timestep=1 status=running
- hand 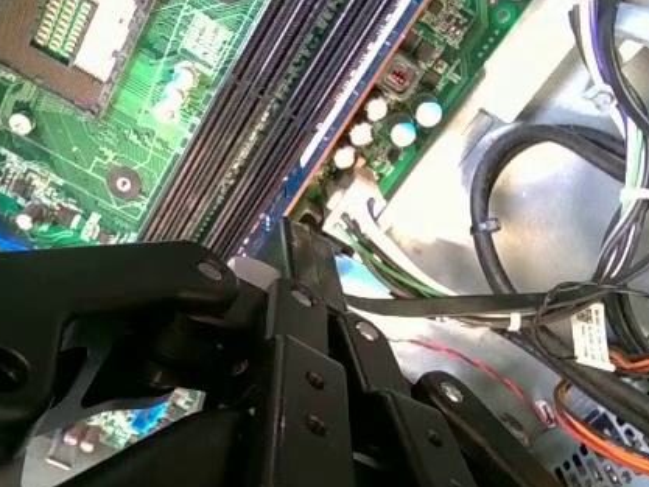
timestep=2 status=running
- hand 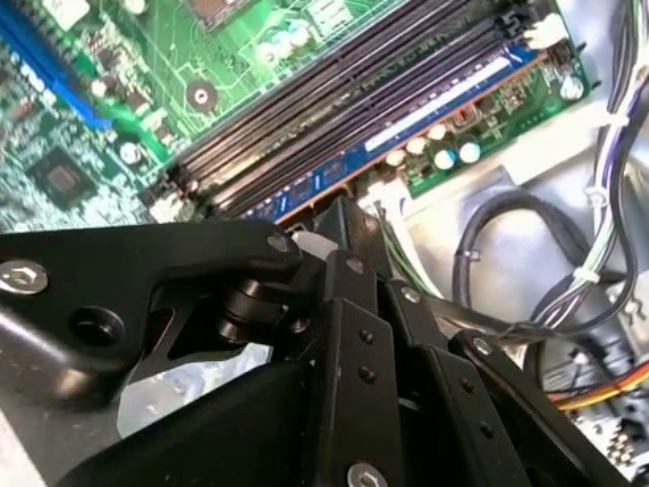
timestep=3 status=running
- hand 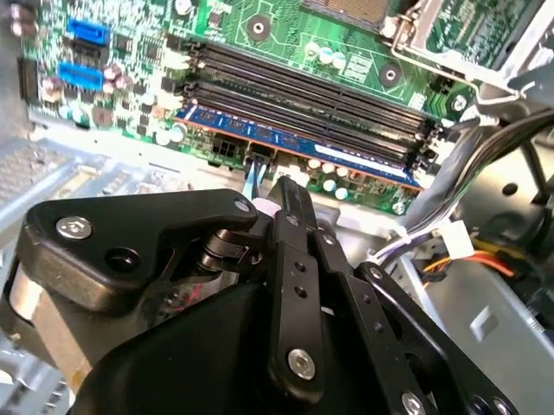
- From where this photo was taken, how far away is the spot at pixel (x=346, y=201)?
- The camera is separated from the spot at pixel (x=346, y=201) by 229 millimetres.
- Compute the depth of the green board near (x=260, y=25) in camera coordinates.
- The photo places the green board near (x=260, y=25) at a depth of 176 millimetres.
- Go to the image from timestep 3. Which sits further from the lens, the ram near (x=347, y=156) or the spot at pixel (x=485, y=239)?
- Measured from the camera, the farther of the spot at pixel (x=485, y=239) and the ram near (x=347, y=156) is the spot at pixel (x=485, y=239).
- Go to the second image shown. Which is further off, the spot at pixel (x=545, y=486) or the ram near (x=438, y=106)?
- From the camera's viewpoint, the farther of the spot at pixel (x=545, y=486) and the ram near (x=438, y=106) is the ram near (x=438, y=106).
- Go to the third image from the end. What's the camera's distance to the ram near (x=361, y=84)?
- In camera coordinates, the ram near (x=361, y=84) has a depth of 173 millimetres.
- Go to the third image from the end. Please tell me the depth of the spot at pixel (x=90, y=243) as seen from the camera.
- The depth at the spot at pixel (x=90, y=243) is 221 millimetres.
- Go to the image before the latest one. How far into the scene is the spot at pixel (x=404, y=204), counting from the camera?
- The spot at pixel (x=404, y=204) lies at roughly 195 millimetres from the camera.
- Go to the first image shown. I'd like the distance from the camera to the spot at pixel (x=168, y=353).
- Seen from the camera, the spot at pixel (x=168, y=353) lies at a depth of 103 millimetres.
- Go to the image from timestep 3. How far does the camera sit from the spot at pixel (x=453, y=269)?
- Along the camera's viewing axis, the spot at pixel (x=453, y=269) is 240 millimetres out.
